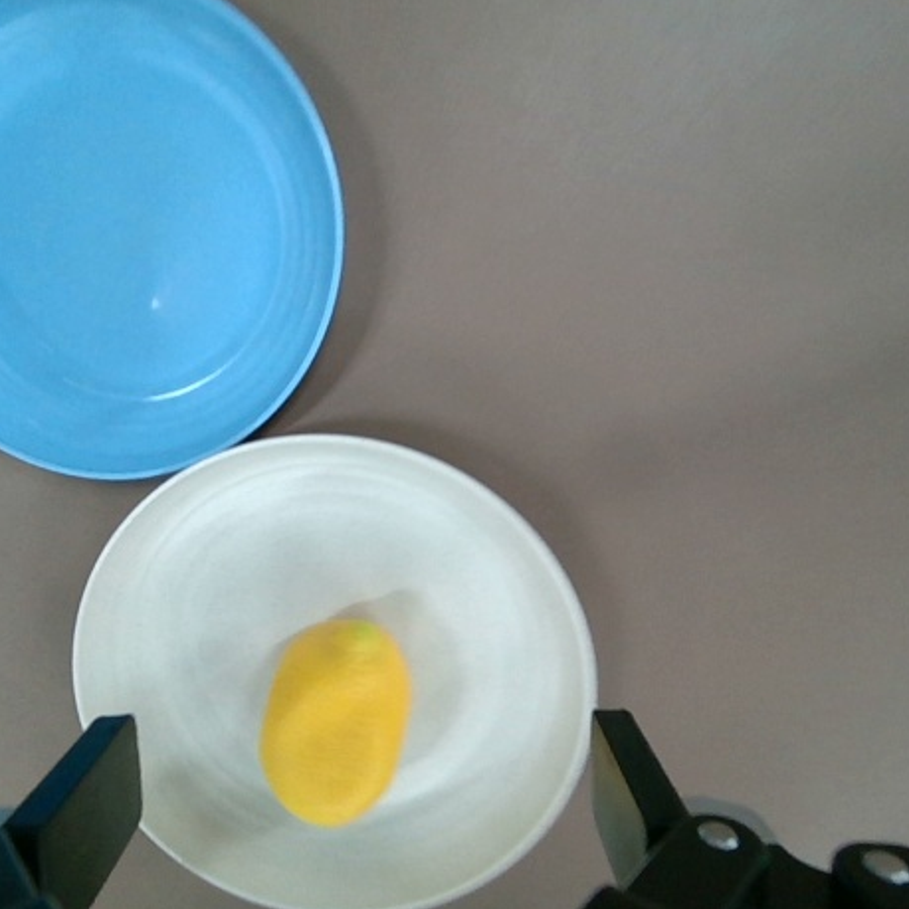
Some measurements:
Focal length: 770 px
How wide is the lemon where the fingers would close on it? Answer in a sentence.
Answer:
To fit around the lemon, the fingers should spread 5.5 centimeters.
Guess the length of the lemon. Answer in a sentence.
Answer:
Along its longest axis, the lemon measures 7.9 centimeters.
